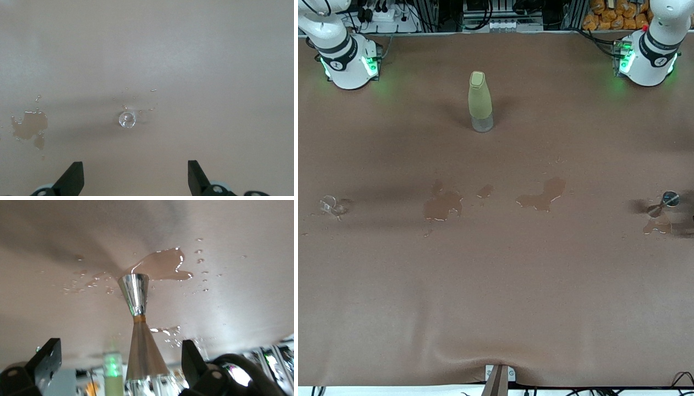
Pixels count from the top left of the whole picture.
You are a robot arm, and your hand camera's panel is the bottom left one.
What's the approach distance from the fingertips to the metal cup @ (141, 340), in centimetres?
6.3 centimetres
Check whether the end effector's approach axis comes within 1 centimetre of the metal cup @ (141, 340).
No
